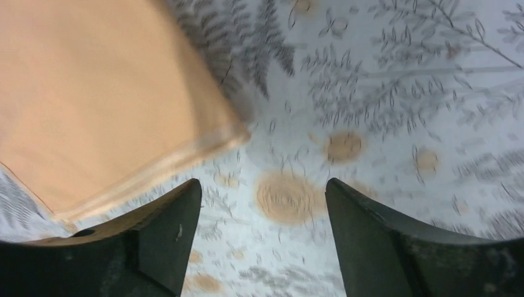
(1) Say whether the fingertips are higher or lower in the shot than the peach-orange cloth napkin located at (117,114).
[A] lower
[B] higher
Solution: [A] lower
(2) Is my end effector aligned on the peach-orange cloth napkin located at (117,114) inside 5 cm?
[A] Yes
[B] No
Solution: [B] No
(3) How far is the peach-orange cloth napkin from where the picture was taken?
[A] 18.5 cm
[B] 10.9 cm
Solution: [A] 18.5 cm
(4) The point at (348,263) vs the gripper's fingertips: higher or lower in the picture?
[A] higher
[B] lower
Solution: [B] lower
